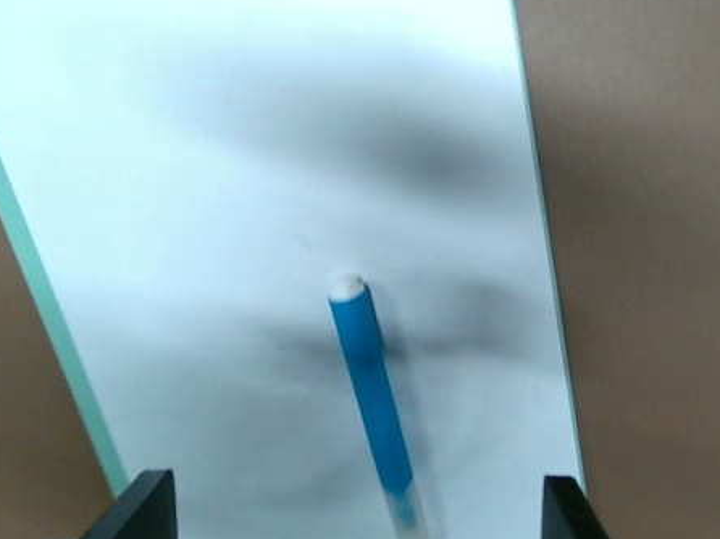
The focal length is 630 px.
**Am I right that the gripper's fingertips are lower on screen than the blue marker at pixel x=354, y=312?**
yes

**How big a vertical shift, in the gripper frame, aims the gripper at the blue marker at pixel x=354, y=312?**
up: 3.0 cm

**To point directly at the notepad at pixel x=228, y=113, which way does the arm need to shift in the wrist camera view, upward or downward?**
up

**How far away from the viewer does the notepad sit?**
24.2 cm

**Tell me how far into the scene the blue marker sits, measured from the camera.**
25.1 cm

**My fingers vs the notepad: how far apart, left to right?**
left: 5.7 cm

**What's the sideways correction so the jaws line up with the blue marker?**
left: 0.9 cm

